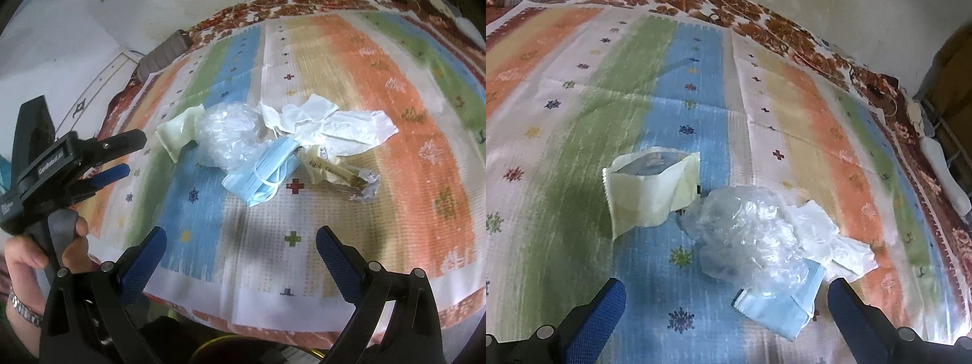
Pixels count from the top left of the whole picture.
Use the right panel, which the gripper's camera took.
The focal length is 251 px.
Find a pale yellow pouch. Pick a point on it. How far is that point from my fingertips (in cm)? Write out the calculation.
Where the fingertips would meet: pixel (725, 278), depth ≈ 13.1 cm
Pale yellow pouch: pixel (651, 194), depth ≈ 19.1 cm
Ahead = object depth - fingertip depth = 19.1 - 13.1 = 6.0 cm
Right of the fingertips ≈ -5.8 cm
Down from the fingertips ≈ -4.9 cm
Straight-line distance = √(ahead² + right² + down²) = √(6.0² + (-5.8)² + (-4.9)²) = 9.7 cm
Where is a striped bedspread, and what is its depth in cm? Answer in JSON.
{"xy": [517, 196], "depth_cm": 18.1}
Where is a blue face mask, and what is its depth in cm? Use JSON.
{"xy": [777, 305], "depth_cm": 21.8}
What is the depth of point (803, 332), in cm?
23.0
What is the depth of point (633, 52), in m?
0.376
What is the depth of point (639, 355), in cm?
16.7
